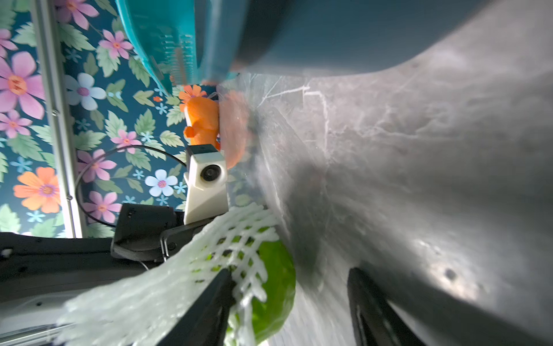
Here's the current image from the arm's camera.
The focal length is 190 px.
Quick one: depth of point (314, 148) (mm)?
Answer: 124
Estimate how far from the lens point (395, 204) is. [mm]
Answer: 75
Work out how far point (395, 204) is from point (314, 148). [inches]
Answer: 2.3
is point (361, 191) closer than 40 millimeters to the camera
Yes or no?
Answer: no
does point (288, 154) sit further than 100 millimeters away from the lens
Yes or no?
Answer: yes
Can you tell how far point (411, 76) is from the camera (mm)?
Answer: 68
